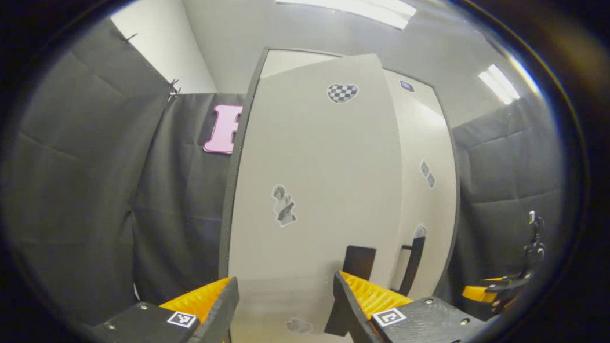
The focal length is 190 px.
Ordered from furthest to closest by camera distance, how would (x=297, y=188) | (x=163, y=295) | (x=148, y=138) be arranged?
(x=148, y=138) > (x=163, y=295) > (x=297, y=188)

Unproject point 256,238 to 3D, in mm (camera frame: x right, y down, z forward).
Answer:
(-79, 127, 279)

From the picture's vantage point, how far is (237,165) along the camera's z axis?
1.074ft

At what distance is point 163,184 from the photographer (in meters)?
0.765

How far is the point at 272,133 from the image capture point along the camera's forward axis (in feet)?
1.032

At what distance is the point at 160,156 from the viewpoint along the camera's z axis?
0.800 m

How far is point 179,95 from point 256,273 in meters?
1.274

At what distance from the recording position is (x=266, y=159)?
1.007 feet

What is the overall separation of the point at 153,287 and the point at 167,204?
1.890ft

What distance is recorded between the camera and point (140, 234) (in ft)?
2.090

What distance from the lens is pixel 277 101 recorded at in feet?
1.085

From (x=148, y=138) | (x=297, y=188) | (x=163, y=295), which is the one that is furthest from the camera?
(x=148, y=138)

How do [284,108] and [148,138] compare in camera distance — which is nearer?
[284,108]

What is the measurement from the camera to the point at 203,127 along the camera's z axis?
0.896 metres

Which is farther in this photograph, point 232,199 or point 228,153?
point 228,153

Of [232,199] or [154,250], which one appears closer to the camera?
[232,199]

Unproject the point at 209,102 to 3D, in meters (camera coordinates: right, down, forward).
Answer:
(-0.558, -0.489, 0.945)

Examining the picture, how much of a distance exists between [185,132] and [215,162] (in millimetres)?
304

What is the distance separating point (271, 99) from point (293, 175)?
0.188 m

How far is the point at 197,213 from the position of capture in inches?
30.25

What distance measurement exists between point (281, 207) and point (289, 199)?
1.9 centimetres

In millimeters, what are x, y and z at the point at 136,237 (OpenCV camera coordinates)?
(-898, 395, 621)

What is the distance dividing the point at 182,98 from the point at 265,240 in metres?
1.192
